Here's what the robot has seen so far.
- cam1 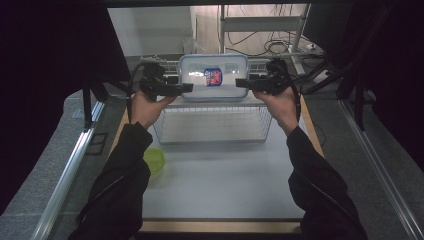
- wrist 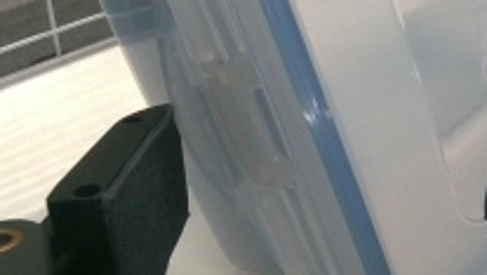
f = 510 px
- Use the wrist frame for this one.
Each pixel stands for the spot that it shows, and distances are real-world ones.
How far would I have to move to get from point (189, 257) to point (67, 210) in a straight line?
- 292 millimeters.
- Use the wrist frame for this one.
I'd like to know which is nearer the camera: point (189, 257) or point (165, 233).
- Point (165, 233).
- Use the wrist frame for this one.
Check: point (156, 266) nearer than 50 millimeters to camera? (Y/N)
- N.
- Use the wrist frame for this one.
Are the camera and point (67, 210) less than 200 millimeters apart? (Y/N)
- Y.
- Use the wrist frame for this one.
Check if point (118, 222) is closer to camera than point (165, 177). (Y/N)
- Y.
